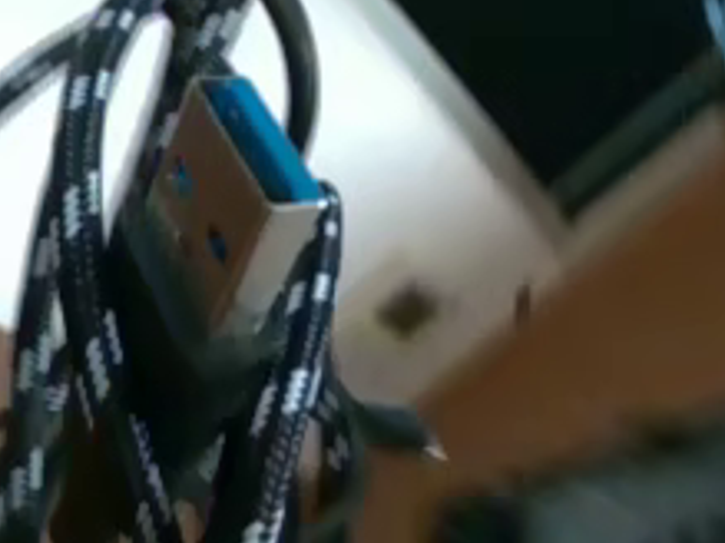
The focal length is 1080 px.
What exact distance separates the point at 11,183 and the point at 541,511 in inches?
25.17

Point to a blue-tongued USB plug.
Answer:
[223,203]

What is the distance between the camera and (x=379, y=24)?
81.2cm

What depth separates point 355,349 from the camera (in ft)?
3.556

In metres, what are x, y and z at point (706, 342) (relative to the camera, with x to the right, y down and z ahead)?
(0.329, 0.068, 1.108)

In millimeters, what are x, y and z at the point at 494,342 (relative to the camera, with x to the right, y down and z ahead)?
(138, 76, 1204)

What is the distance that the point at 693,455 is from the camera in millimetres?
158

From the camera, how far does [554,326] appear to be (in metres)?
1.186

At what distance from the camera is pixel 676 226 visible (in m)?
1.167

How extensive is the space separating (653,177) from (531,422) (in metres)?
0.293

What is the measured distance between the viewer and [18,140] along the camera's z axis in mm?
708

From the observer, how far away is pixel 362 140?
884 millimetres

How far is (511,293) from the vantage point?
116.1 centimetres
